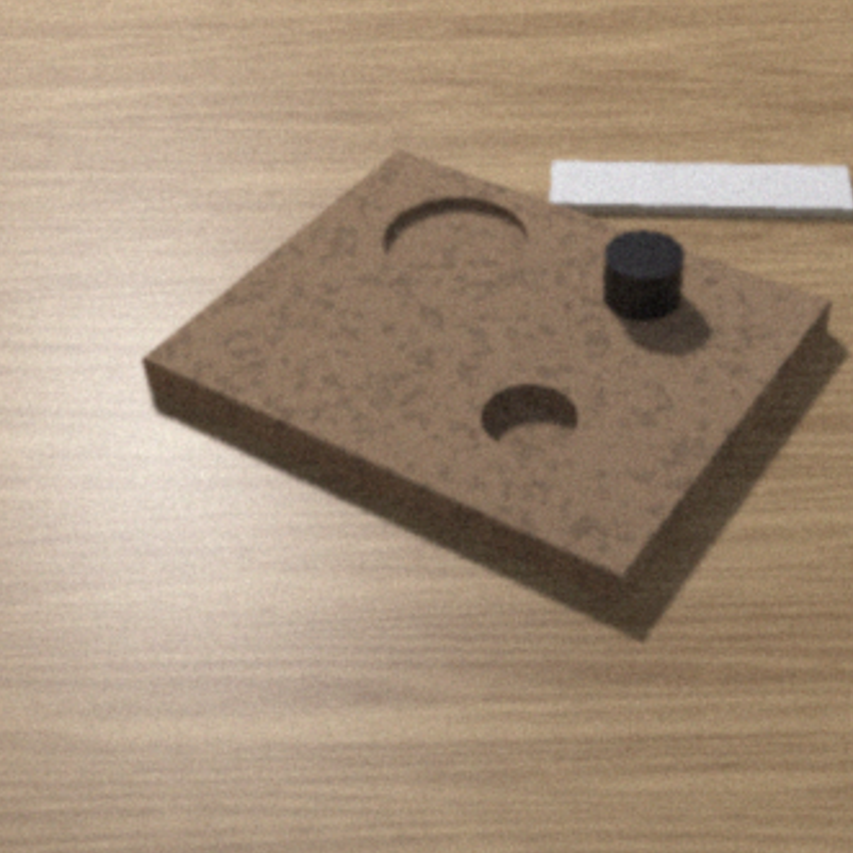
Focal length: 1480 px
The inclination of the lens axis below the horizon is 43 degrees.
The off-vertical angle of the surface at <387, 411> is 90 degrees.
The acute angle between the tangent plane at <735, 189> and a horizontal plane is 0 degrees.
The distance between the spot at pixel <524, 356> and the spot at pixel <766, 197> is 0.10 meters.
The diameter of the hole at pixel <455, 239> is 0.04 meters.
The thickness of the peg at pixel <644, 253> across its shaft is 0.02 meters.
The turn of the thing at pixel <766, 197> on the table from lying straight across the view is 5 degrees.
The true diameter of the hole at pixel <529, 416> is 0.02 meters.
